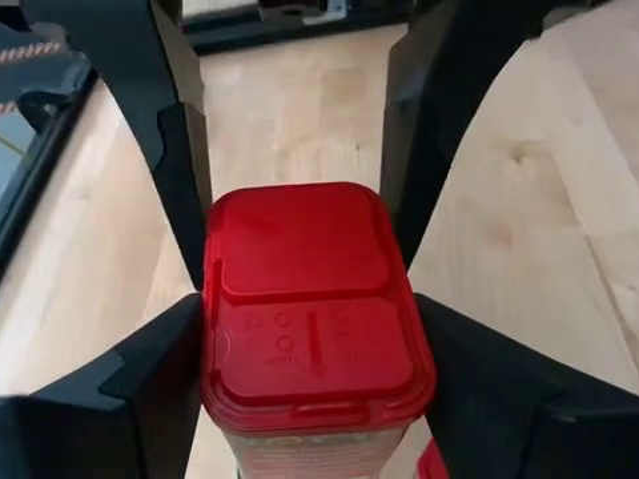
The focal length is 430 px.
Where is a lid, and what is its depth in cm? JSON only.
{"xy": [318, 361], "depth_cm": 8.2}
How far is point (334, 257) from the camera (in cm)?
9.8
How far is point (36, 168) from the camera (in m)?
0.467
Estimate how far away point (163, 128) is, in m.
0.102
